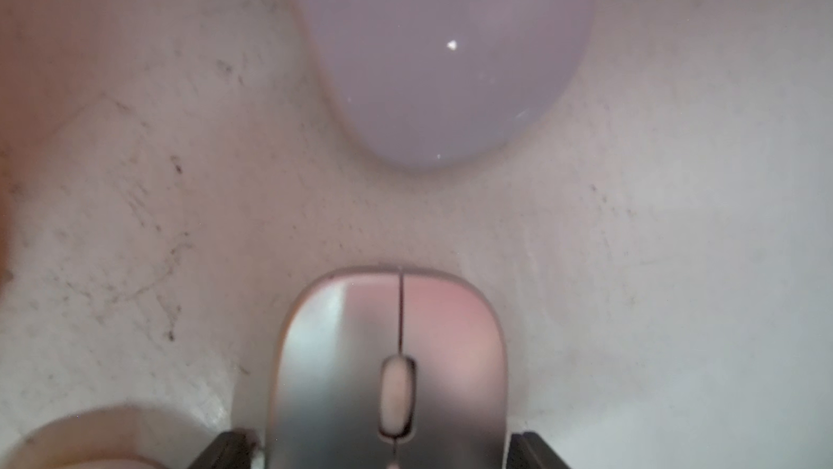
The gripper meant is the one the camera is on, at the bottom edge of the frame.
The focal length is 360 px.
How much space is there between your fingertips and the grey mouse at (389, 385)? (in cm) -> 2.2cm
